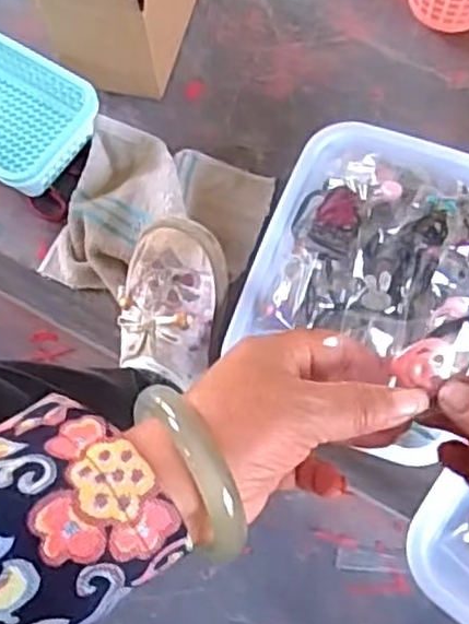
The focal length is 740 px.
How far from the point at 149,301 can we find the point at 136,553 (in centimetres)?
39.5

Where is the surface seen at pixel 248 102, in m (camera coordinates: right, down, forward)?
(0.015, -0.220, 0.794)

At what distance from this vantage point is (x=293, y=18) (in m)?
0.838

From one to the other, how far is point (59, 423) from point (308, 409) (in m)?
0.099

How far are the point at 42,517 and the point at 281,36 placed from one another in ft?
2.285

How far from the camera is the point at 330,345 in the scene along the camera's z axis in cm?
33.2

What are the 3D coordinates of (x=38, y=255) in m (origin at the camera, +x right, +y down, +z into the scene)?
(-0.194, -0.056, 0.736)

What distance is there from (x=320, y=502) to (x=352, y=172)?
0.366m

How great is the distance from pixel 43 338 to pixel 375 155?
1.475 ft

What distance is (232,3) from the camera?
2.765ft

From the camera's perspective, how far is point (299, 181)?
0.688m

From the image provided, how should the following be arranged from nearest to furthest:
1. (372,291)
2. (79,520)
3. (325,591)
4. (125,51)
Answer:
(79,520) → (372,291) → (125,51) → (325,591)

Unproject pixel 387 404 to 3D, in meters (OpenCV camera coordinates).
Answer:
(0.064, 0.039, 0.311)

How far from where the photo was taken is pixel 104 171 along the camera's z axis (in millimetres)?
753

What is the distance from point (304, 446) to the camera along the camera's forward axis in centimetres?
29.1

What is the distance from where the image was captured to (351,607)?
79.7 centimetres

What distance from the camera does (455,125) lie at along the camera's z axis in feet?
2.571

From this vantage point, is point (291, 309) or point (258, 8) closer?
point (291, 309)

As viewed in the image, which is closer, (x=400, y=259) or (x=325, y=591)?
(x=400, y=259)

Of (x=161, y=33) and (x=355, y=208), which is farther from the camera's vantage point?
(x=161, y=33)

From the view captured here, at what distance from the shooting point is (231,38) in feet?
2.710

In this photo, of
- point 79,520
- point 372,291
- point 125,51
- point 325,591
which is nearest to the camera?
point 79,520

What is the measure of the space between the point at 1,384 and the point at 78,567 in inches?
7.34
